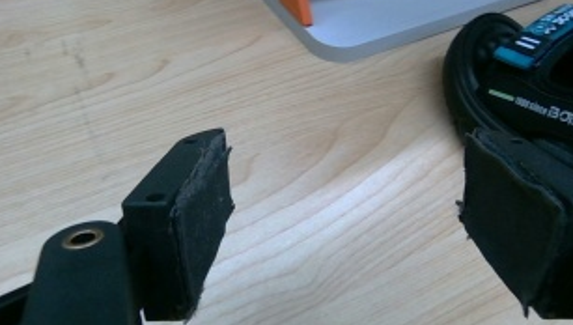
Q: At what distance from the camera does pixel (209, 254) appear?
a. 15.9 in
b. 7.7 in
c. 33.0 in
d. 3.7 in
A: d. 3.7 in
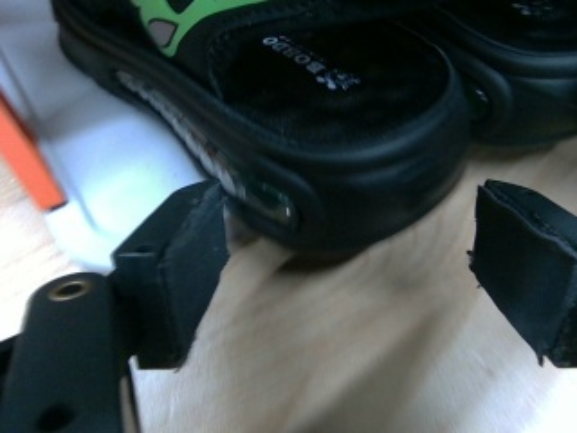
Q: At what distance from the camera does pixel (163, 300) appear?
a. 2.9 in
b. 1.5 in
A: a. 2.9 in
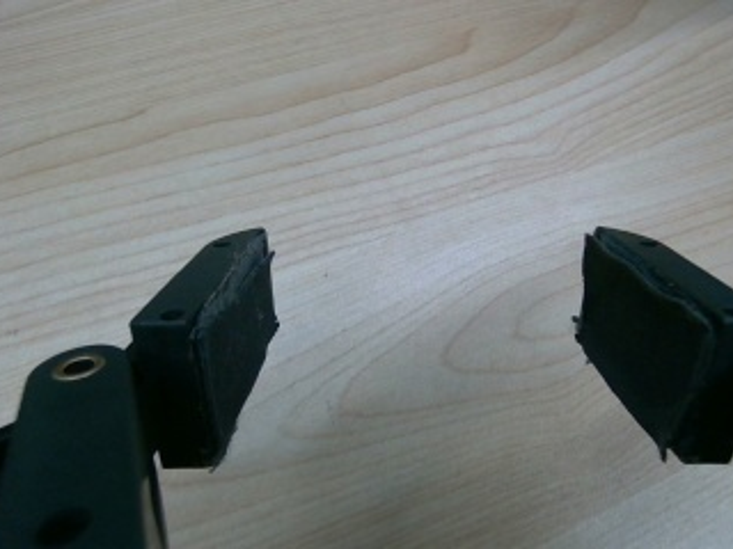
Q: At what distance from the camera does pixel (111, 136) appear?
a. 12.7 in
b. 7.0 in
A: b. 7.0 in
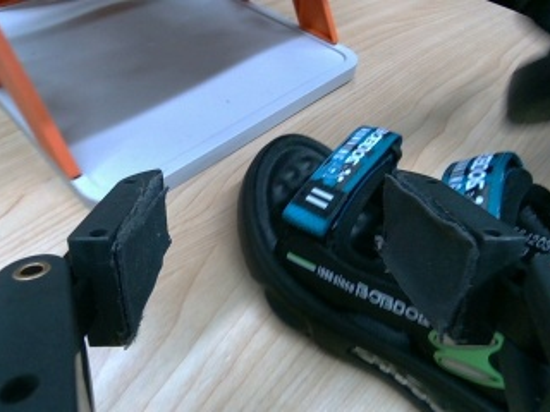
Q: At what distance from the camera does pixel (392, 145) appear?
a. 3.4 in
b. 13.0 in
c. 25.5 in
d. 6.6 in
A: d. 6.6 in
